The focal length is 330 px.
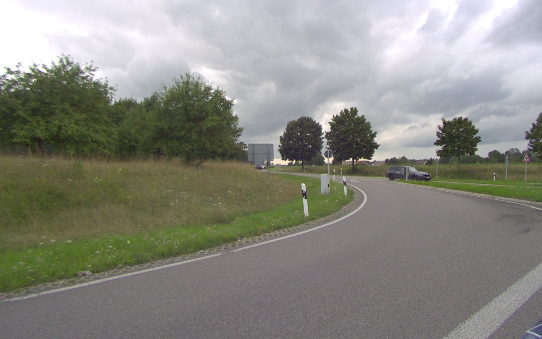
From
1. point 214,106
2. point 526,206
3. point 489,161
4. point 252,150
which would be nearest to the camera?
point 526,206

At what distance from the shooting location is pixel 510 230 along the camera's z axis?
7.98 metres

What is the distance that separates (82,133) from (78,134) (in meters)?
0.53

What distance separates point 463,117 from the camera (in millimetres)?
48259

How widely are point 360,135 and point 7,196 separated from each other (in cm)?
5064

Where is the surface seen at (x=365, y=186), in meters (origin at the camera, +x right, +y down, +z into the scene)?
(6.38, 1.10, 22.52)

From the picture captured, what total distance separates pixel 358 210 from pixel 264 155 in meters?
32.3

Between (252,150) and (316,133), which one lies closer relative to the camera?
(252,150)

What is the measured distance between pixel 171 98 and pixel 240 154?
1765cm

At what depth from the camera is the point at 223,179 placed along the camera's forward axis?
18066 mm

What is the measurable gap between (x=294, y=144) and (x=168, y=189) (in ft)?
184

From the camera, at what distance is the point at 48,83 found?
17.7m

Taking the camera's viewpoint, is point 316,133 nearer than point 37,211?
No

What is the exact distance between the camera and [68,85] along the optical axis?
18.0 m

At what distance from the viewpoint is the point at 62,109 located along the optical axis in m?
18.7

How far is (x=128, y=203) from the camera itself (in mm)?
11448

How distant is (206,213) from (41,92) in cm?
1358

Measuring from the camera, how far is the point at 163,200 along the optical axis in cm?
1249

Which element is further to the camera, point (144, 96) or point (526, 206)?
point (144, 96)

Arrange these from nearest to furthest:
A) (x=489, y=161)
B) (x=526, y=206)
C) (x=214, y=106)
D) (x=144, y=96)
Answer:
(x=526, y=206) → (x=214, y=106) → (x=144, y=96) → (x=489, y=161)

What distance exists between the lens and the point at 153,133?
22.3m

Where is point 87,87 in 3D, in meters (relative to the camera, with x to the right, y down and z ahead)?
(-11.44, -4.91, 20.76)

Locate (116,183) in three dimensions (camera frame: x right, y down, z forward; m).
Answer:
(-5.69, 0.51, 12.27)
